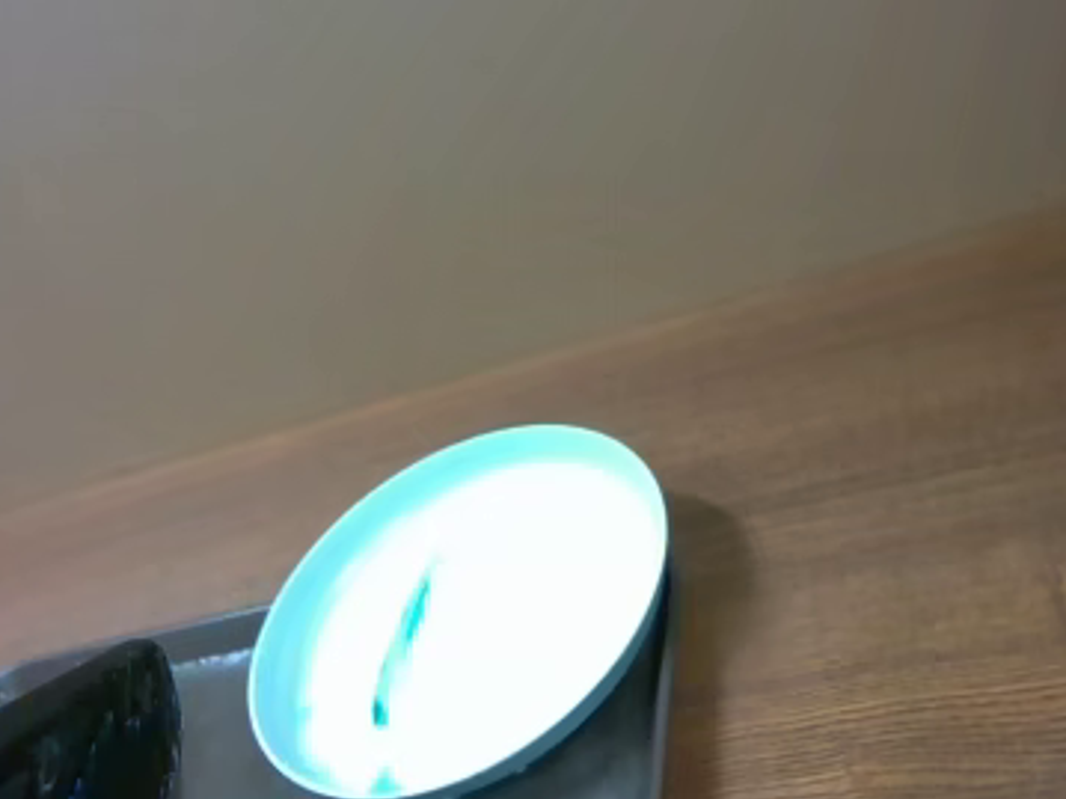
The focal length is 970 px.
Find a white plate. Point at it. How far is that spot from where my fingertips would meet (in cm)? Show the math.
Where the fingertips would meet: pixel (639, 689), depth ≈ 9.5 cm
White plate: pixel (455, 625), depth ≈ 39.7 cm
Forward = object depth − fingertip depth = 39.7 − 9.5 = 30.2 cm
Right of the fingertips ≈ -7.6 cm
Down from the fingertips ≈ 8.5 cm
Distance = √(forward² + right² + down²) = √(30.2² + (-7.6)² + 8.5²) = 32.3 cm
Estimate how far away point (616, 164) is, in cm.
58.3
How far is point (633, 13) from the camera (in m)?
0.540
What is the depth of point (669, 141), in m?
0.574
